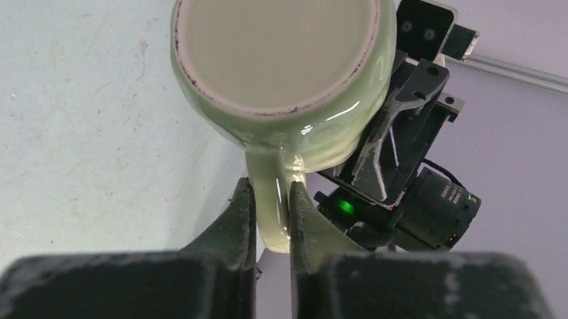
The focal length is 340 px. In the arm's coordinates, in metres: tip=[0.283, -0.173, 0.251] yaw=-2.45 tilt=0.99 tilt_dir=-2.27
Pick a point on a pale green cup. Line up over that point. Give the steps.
Pale green cup: pixel (285, 17)
Spot straight below the gripper: (6, 49)
Gap right in the image ≈ 0.007 m
Gap up in the image ≈ 0.072 m
Image right, in the arm's axes = (cos(yaw), sin(yaw)) = (cos(-2.45), sin(-2.45)) = (-0.770, -0.638)
Image up, in the arm's axes = (-sin(yaw), cos(yaw)) = (0.638, -0.770)
Move = gap right × image right + gap up × image up = 0.007 × (-0.770, -0.638) + 0.072 × (0.638, -0.770) = (0.041, -0.060) m
New position = tip + move = (0.283, -0.173) + (0.041, -0.060) = (0.324, -0.233) m
Distance to move = √(0.041² + (-0.060)²) = 0.073 m
Lined up before the move (within 0.02 m)? 0.073 ≥ 0.02, so no
